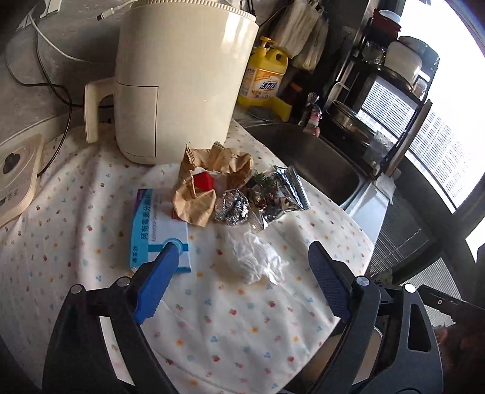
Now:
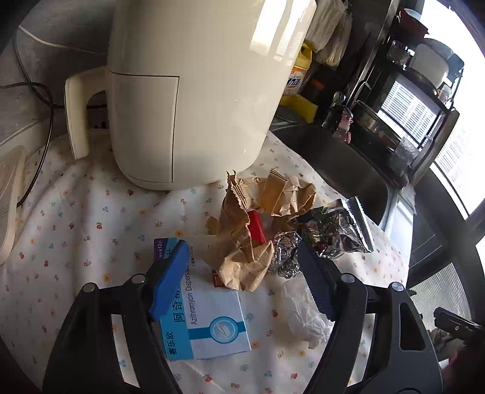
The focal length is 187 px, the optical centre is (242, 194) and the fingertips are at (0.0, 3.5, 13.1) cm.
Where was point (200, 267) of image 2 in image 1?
[165, 205]
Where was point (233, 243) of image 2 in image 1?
[182, 182]
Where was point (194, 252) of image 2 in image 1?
[163, 196]
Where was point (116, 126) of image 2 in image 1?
[120, 118]
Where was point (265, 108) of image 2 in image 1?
[226, 103]
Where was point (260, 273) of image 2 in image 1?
[204, 212]
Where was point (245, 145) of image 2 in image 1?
[209, 132]
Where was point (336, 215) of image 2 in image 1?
[274, 179]
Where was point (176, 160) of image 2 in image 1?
[158, 141]
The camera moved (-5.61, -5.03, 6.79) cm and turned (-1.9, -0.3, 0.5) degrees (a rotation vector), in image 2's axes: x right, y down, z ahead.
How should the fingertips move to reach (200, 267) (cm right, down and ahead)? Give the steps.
Match in image 1: (165, 205)
Lens distortion: small
Without the rotation = (165, 205) rotated by (1.9, 0.3, -0.5) degrees = (166, 199)
Shift in y = 199 - 267 = -68 px
Pixels from centre = 199 - 194 = 5 px
Depth = (focal length * move down - pixels from centre * move ahead) / shift = (187 * (-5.03) - 5 * 6.79) / (-68) = (-940.61 - 33.95) / (-68) = -974.56 / (-68) = 14.3 cm
Right of the camera ≈ -3.4 cm
Down from the camera ≈ 6.1 cm
Offset = (right, down, depth) - fingertips = (-3.4, 6.1, 14.3) - (0.0, 3.5, 13.1) = (-3.4, 2.6, 1.2) cm
If I closed now, would that point be between the fingertips? no
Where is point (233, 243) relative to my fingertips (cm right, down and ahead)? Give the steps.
Match in image 1: (182, 182)
Lens distortion: small
Without the rotation = (182, 182) rotated by (1.9, 0.3, -0.5) degrees = (183, 176)
Shift in y = 176 - 243 = -67 px
Pixels from centre = 176 - 194 = -18 px
Depth = (focal length * move down - pixels from centre * move ahead) / shift = (187 * (-5.03) - (-18) * 6.79) / (-67) = (-940.61 - (-122.22)) / (-67) = -818.39 / (-67) = 12.2 cm
Right of the camera = (x - centre x) * depth / focal length = (233 - 242) * 12.2 / 187 = -0.6 cm
Down from the camera = (y - centre y) * depth / focal length = (243 - 194) * 12.2 / 187 = 3.2 cm
Offset = (right, down, depth) - fingertips = (-0.6, 3.2, 12.2) - (0.0, 3.5, 13.1) = (-0.6, -0.3, -0.9) cm
If I closed now, would that point be between the fingertips? yes
